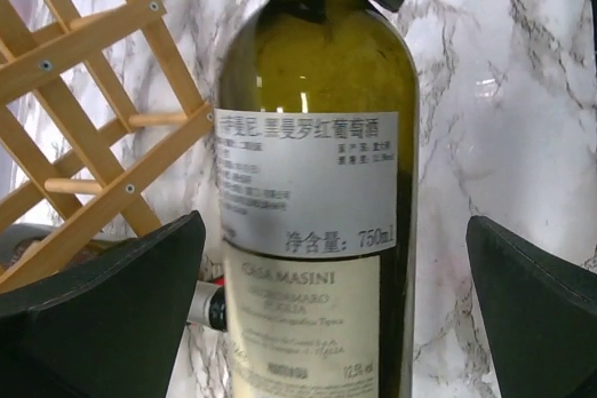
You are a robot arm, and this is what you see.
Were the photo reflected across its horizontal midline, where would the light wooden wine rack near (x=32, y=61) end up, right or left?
Left.
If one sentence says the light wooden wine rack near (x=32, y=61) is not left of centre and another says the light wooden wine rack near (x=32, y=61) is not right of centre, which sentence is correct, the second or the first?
The second.
